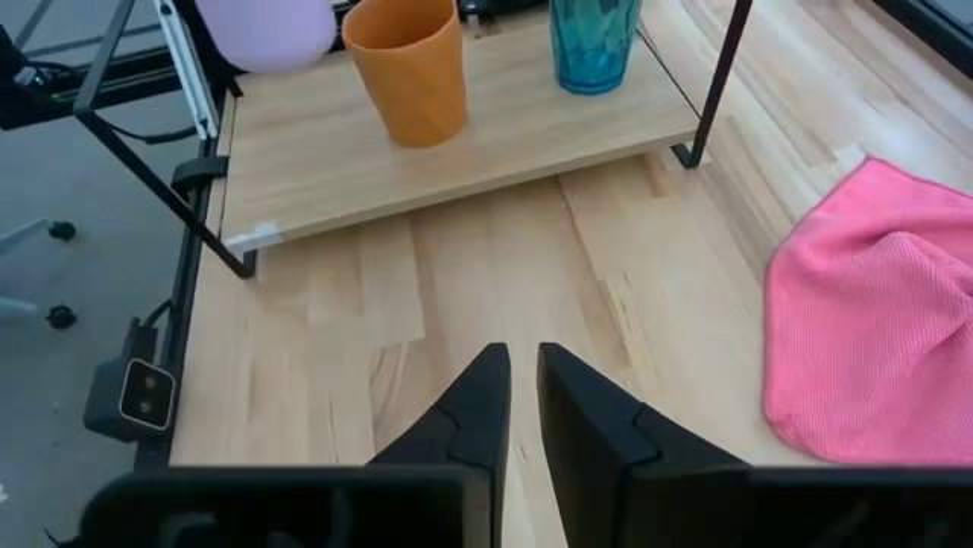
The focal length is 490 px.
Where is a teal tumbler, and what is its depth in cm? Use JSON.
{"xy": [593, 23], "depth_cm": 36.3}
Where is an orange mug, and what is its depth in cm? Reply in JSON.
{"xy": [400, 32], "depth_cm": 38.6}
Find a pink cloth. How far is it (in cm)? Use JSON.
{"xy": [870, 273], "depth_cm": 32.7}
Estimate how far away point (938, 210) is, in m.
0.35
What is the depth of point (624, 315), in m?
0.36
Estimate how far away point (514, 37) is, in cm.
49.8
